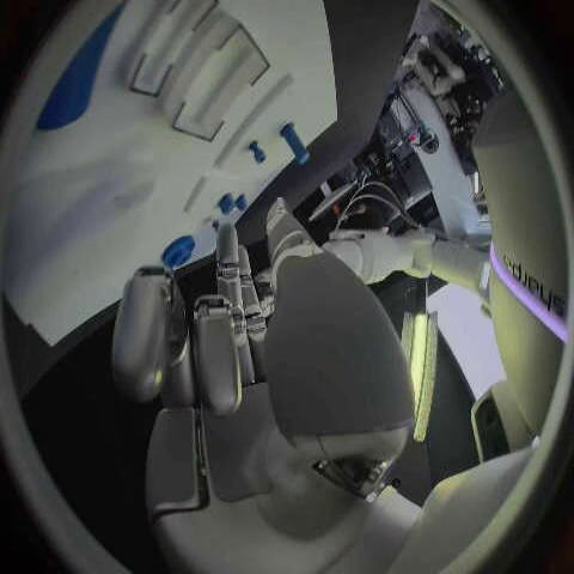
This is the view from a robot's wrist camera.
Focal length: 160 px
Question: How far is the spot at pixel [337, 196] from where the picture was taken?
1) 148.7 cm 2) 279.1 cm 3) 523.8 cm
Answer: 1

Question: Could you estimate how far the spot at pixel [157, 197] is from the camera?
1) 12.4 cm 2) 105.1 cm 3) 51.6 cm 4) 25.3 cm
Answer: 1

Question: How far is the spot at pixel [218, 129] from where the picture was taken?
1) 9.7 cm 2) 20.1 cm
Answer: 1

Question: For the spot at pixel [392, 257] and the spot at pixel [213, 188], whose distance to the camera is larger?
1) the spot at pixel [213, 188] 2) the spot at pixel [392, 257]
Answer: 2

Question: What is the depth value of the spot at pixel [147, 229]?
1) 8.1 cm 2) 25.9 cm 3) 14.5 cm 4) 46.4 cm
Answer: 3

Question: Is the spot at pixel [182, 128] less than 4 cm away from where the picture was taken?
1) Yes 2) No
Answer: 2

